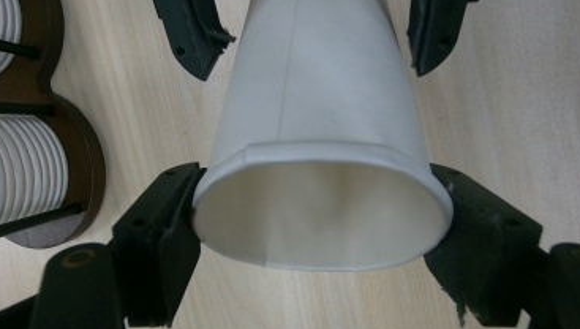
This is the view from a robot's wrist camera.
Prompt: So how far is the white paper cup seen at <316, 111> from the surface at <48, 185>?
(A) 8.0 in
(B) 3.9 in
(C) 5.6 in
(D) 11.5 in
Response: A

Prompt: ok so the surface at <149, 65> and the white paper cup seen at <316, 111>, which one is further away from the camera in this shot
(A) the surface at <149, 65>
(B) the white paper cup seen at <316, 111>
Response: A

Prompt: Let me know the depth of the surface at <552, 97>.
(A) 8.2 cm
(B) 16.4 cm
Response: B

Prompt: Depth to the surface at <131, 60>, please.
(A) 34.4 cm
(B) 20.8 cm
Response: B

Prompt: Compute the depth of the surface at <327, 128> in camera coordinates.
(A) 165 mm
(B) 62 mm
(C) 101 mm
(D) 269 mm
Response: B

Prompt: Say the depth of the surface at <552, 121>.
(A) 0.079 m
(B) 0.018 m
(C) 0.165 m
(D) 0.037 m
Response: C

